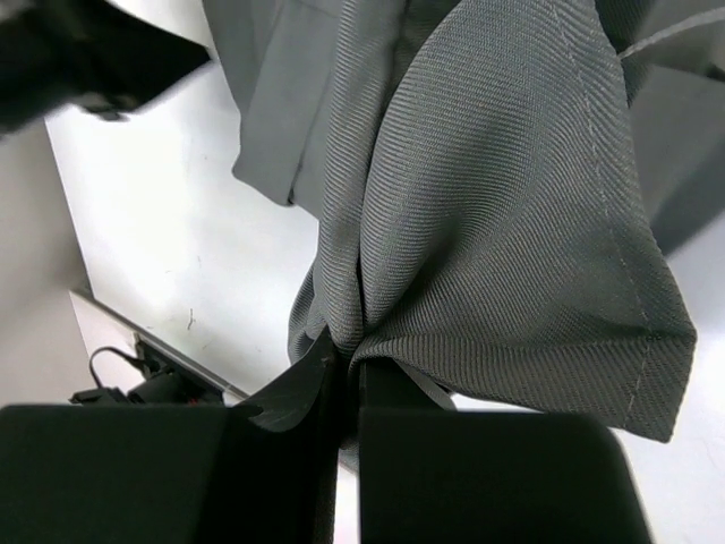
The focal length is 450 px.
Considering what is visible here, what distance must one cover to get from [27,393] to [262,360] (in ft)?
1.78

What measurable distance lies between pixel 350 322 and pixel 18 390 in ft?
2.90

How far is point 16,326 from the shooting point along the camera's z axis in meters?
0.71

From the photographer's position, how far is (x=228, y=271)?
1.570 feet

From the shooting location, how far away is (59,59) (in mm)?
272

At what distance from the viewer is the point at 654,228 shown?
0.765ft

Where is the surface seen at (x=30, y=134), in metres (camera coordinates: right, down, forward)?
(-0.499, -0.196, 0.640)

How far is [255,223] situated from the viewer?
1.392 ft

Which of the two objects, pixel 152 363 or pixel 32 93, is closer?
pixel 32 93

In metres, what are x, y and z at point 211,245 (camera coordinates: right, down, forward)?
(-0.174, -0.025, 0.479)

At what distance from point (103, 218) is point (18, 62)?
14.91 inches

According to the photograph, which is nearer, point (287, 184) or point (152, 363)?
point (287, 184)

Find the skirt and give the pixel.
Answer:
[500, 227]

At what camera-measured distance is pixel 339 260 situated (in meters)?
0.12

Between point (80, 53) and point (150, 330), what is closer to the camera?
point (80, 53)

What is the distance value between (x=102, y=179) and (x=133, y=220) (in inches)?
2.70

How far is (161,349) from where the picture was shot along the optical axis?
0.63m

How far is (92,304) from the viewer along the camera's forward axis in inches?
28.45
